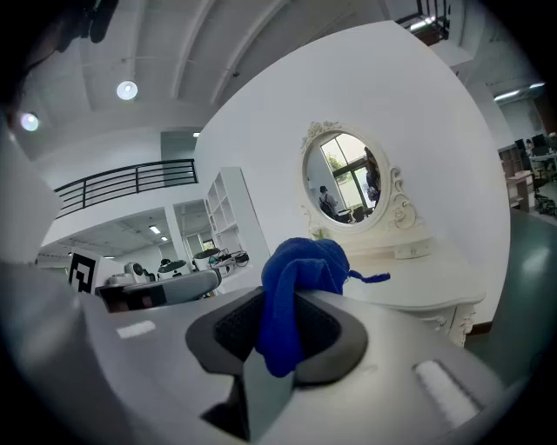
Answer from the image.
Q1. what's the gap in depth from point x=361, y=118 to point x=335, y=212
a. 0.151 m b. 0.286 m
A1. b

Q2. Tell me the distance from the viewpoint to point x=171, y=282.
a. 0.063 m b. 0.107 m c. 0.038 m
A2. b

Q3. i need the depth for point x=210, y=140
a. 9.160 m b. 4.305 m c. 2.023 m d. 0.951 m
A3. c

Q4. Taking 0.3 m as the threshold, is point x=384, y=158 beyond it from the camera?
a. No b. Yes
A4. b

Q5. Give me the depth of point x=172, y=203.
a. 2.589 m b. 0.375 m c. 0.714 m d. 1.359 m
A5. a

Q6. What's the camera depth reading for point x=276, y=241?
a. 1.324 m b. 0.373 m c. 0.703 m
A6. a

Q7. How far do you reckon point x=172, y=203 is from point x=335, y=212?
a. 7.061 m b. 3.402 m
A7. b

